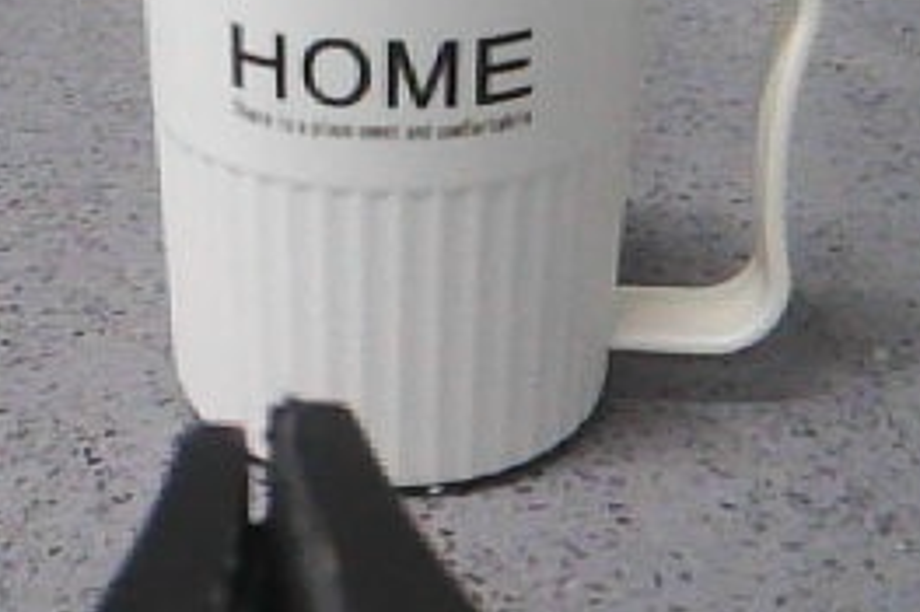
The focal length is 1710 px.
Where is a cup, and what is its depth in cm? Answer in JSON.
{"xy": [407, 152], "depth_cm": 24.0}
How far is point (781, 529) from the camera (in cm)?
25.6
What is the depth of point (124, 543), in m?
0.257
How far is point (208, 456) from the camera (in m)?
0.106
